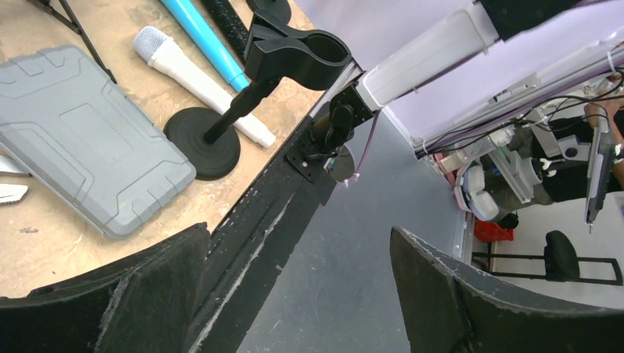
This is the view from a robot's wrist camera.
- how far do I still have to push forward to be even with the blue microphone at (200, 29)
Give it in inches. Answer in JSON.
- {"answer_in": 16.1}
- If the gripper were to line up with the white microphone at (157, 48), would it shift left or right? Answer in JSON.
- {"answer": "left"}
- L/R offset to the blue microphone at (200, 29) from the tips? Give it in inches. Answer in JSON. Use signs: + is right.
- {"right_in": -6.6}
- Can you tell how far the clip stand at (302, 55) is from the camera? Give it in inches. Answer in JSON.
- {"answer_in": 11.2}
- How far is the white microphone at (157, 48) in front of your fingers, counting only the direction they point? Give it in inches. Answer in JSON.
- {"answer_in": 12.6}
